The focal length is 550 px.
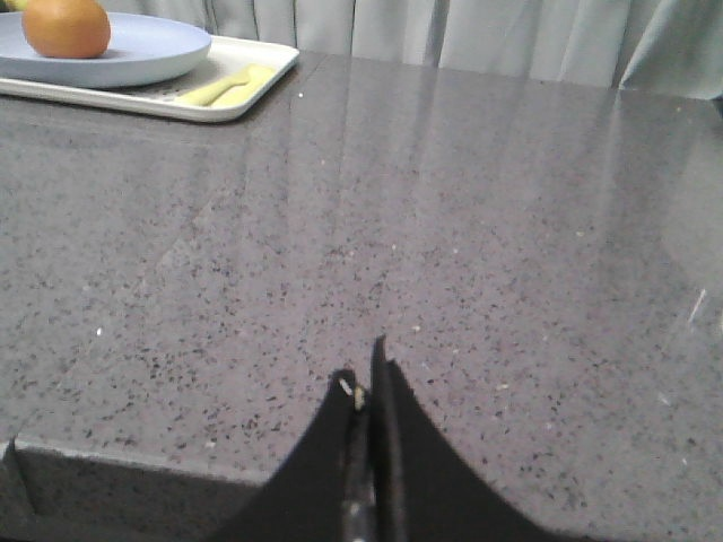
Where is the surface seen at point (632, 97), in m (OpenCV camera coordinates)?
(0.329, -0.192, 0.673)

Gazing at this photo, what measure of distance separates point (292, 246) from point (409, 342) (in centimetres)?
9.2

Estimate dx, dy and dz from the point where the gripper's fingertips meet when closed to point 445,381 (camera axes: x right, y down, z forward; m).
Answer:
(0.032, 0.017, 0.104)

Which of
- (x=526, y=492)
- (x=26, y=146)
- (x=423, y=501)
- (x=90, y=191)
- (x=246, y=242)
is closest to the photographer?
(x=423, y=501)

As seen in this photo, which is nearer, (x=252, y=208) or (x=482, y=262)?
(x=482, y=262)

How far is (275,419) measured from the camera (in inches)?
7.71

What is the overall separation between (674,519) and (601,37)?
637 mm

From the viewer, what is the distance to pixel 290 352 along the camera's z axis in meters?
0.226

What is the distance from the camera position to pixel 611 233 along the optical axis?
35.0cm

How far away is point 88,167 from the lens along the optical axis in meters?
0.353

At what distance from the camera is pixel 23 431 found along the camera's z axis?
7.15 inches

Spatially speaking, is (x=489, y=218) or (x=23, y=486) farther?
(x=489, y=218)

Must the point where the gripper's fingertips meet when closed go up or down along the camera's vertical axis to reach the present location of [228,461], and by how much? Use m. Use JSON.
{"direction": "down", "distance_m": 0.033}

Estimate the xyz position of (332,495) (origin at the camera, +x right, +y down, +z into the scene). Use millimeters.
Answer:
(-3, 30, 71)

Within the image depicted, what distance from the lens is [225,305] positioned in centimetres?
24.9

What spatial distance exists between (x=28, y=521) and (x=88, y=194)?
188 millimetres

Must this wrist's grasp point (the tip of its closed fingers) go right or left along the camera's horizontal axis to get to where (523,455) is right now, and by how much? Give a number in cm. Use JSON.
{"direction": "right", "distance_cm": 5.4}

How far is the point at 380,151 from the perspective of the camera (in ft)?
1.423

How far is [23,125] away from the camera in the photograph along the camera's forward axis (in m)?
0.402

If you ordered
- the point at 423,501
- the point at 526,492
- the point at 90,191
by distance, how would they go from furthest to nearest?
the point at 90,191 → the point at 526,492 → the point at 423,501

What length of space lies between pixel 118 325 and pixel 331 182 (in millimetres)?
183

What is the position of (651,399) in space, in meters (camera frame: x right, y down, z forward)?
(0.117, 0.056, 0.223)

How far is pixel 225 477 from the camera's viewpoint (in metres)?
0.175

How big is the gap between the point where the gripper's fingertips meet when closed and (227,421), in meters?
0.093

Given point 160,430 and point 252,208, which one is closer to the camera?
point 160,430

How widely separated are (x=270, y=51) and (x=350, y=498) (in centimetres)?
65.0

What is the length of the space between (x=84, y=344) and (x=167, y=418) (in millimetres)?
54
